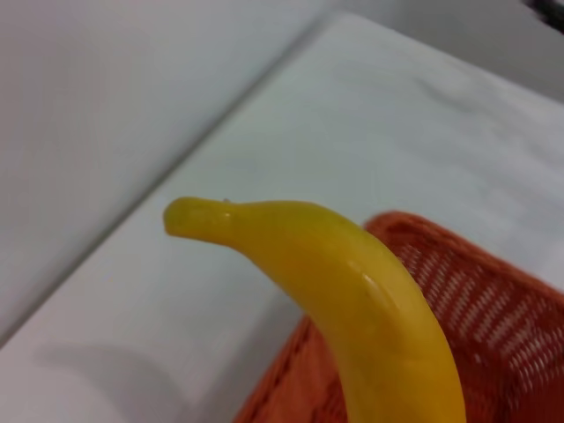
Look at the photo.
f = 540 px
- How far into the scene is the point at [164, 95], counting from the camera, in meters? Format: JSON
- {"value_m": 0.511}
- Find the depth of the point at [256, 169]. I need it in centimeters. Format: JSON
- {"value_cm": 56.6}
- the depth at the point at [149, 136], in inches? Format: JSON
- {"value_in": 20.7}
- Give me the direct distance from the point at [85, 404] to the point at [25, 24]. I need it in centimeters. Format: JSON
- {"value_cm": 28.7}
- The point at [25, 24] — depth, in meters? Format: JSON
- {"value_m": 0.355}
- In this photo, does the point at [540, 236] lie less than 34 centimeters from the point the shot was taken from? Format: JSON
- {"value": false}
